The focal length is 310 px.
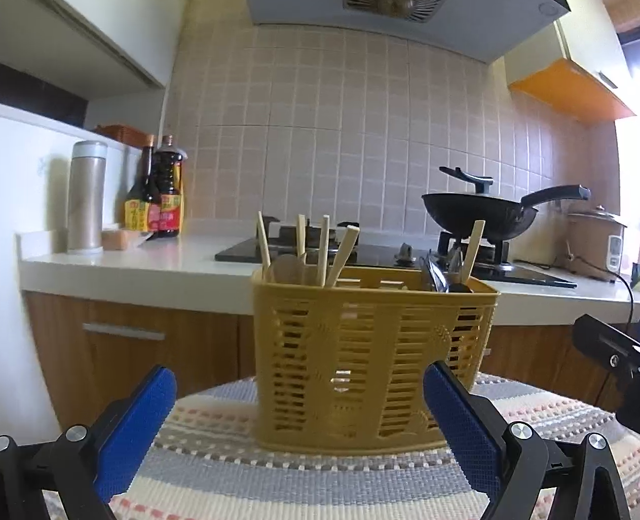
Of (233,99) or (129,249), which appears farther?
(233,99)

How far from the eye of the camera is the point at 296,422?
218 millimetres

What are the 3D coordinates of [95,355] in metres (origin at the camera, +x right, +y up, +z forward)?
(-0.344, -0.142, 0.371)

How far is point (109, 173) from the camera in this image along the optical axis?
60.4cm

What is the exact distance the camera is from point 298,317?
200 millimetres

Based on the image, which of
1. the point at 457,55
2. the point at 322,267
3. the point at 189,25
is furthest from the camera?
the point at 457,55

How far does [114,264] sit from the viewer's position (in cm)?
35.7

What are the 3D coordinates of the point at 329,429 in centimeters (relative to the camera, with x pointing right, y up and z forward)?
(0.9, -13.2, 21.8)

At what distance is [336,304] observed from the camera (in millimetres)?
197

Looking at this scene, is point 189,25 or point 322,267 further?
point 189,25

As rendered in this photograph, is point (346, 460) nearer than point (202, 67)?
Yes

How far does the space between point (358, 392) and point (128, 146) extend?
2.682ft

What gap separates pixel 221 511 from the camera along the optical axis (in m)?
0.151

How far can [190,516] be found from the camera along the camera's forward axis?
14.0 centimetres

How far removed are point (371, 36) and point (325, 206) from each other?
646 mm

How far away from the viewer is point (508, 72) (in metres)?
0.900

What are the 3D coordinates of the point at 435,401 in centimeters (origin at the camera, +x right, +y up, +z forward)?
(4.2, -4.9, 9.6)

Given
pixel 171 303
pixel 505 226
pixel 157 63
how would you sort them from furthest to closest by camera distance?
pixel 157 63 → pixel 505 226 → pixel 171 303

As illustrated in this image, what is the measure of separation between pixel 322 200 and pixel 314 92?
358 millimetres

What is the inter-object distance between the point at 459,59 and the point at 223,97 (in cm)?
85.7

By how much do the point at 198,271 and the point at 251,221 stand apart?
1.960ft

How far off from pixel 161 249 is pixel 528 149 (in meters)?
1.266

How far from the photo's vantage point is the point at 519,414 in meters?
0.259
